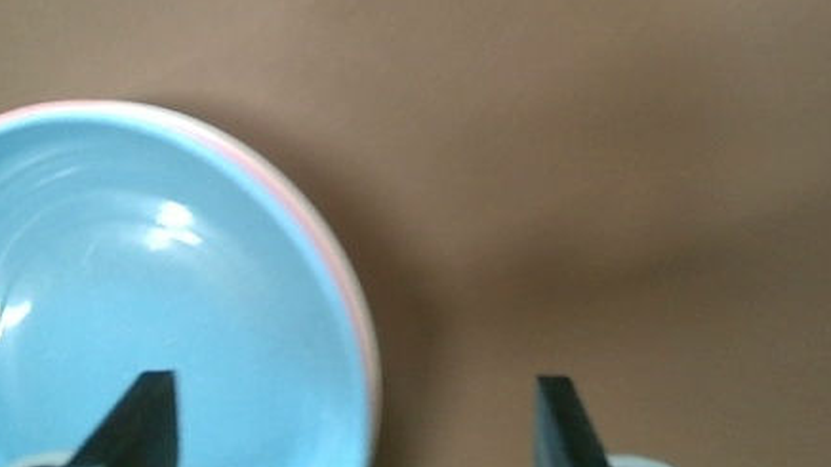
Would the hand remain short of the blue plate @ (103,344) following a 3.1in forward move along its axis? yep
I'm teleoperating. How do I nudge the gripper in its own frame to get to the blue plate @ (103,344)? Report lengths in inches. left 4.2in; down 1.3in; forward 4.6in
